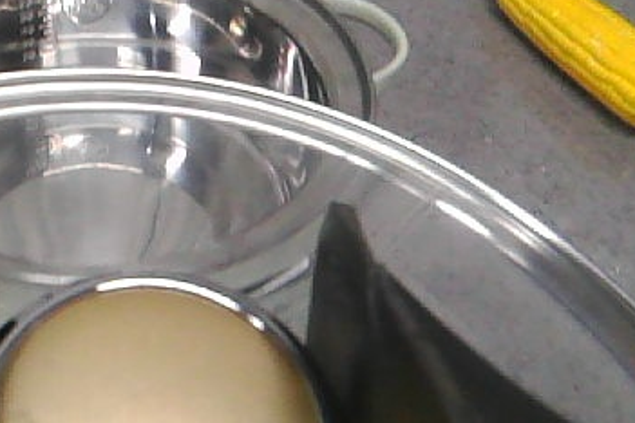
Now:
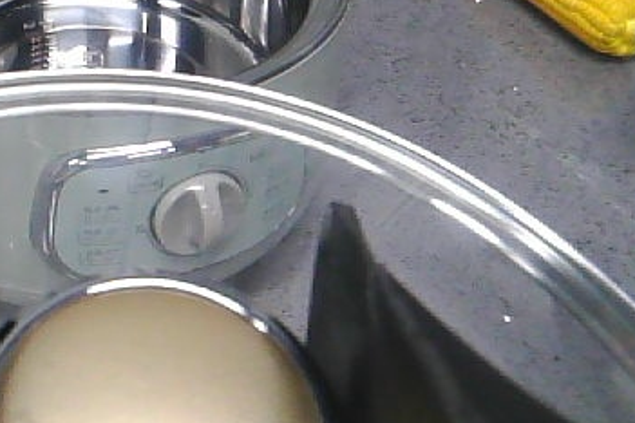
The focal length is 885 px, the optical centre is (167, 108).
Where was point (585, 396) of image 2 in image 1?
out of view
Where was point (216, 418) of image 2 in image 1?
moved
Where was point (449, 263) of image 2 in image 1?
hidden
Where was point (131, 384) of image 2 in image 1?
moved
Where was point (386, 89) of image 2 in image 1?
hidden
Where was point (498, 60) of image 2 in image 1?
[524, 135]
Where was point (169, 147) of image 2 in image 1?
hidden
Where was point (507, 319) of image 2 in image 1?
out of view
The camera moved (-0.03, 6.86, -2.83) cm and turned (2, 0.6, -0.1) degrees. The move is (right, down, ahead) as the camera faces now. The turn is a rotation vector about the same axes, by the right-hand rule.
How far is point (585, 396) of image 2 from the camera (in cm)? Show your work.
Same point in image 1: out of view, so can't triangulate
Depth ≈ 39.1 cm
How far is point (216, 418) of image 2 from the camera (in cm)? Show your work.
Same point in image 1: it moved, so can't triangulate
Depth ≈ 9.4 cm
